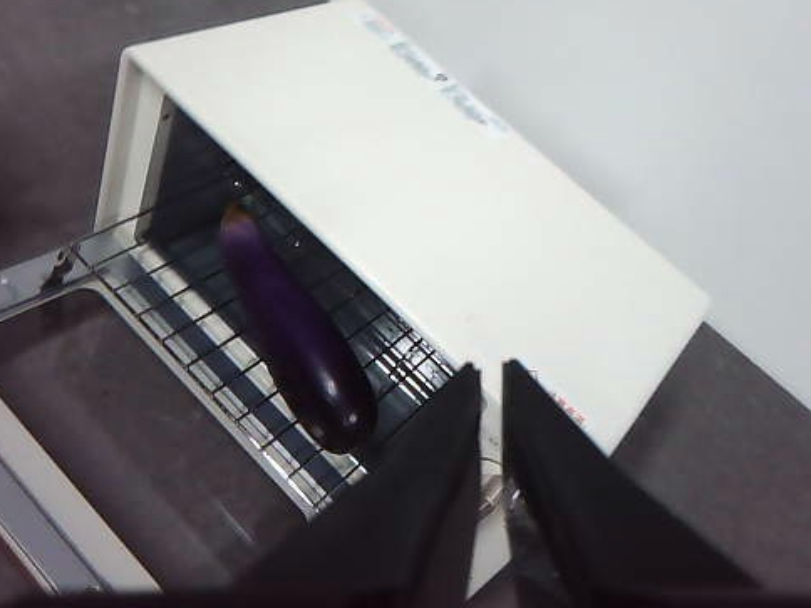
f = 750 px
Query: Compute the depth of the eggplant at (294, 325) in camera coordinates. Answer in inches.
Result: Roughly 18.4 in from the viewpoint.
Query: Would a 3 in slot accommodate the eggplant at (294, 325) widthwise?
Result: yes
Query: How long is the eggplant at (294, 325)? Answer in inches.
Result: My estimate is 7.0 in.
